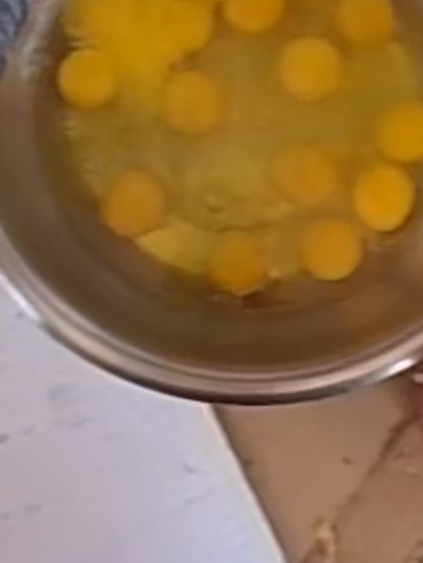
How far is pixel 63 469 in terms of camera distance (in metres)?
0.52

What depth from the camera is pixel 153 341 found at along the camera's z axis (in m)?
0.49

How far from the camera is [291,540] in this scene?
521mm

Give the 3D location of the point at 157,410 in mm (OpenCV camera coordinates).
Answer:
(-26, 61, 508)

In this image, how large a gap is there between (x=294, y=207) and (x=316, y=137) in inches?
1.38

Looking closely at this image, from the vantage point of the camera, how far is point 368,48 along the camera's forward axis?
1.615 ft

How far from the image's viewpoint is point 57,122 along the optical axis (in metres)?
0.48

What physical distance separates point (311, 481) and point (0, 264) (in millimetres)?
200

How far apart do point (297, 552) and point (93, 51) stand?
26.0cm

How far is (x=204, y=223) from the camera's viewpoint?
49.4 cm

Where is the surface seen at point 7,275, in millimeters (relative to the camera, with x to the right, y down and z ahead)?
(-80, -3, 412)

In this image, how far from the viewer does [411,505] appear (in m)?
0.52

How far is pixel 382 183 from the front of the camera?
491 mm

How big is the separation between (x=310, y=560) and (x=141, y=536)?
82mm

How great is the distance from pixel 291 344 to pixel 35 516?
0.489ft

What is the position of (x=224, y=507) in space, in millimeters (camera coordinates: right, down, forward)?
(7, 106, 514)

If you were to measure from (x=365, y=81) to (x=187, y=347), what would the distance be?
0.502 ft

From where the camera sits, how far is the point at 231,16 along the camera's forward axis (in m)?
0.49
